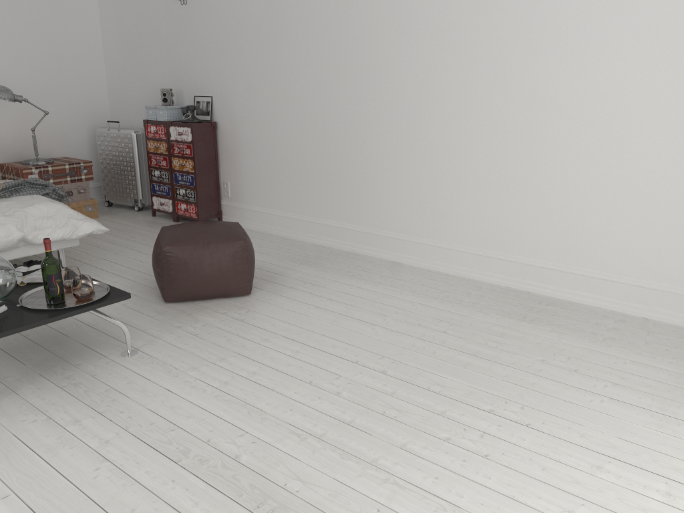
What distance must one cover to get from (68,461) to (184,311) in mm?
1416

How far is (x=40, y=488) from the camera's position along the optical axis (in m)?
1.97

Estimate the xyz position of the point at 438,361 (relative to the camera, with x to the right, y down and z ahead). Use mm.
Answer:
(464, 506, 2846)

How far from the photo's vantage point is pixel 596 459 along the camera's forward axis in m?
2.12

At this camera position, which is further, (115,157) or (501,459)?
(115,157)

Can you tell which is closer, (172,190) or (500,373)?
(500,373)

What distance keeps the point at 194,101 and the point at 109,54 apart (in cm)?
145

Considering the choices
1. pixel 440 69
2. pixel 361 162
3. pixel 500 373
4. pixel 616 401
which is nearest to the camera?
pixel 616 401

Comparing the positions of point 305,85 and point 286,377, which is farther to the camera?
point 305,85

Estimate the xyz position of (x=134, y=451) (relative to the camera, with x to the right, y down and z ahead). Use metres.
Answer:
(-0.76, 0.71, 2.16)

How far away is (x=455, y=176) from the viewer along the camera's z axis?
13.0 feet

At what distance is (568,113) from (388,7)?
56.4 inches

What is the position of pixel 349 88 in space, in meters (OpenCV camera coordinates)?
(0.05, -1.23, 4.35)

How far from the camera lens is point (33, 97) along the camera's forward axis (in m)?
5.82

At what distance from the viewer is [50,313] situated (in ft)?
8.54

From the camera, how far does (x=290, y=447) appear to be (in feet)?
7.17

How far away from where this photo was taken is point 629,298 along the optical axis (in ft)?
11.2

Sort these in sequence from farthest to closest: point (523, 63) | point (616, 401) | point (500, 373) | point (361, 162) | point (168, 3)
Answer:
point (168, 3) → point (361, 162) → point (523, 63) → point (500, 373) → point (616, 401)

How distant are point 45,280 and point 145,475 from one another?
1.12m

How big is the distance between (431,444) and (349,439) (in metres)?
0.31

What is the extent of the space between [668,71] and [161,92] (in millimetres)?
4159

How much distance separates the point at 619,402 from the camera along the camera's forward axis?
8.16ft

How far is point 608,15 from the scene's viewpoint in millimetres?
3161
